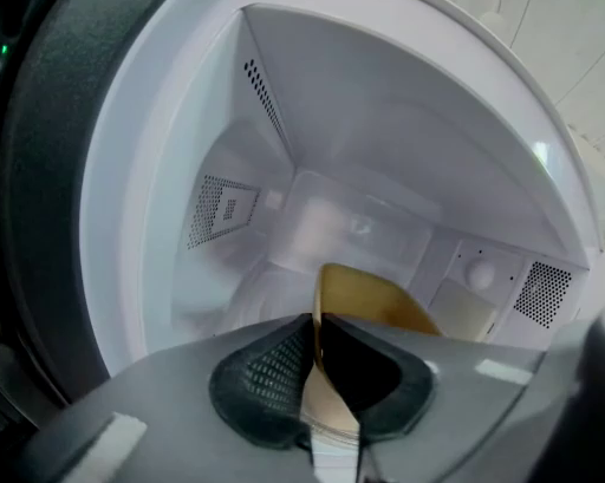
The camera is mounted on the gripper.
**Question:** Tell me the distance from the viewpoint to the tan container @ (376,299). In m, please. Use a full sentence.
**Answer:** From the lens, the tan container @ (376,299) is about 0.19 meters away.

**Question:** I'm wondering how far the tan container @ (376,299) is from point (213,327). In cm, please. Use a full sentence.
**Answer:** In the real scene, point (213,327) and the tan container @ (376,299) are separated by 17 centimeters, point to point.

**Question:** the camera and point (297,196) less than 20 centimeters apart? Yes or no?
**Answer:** no

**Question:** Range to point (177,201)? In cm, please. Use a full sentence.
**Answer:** Looking through the camera, point (177,201) is about 5 centimeters away.

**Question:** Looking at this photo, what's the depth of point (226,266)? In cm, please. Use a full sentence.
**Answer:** Measured from the camera, point (226,266) is 18 centimeters away.

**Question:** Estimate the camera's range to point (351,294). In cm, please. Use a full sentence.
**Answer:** Point (351,294) appears at a camera distance of 19 centimeters.

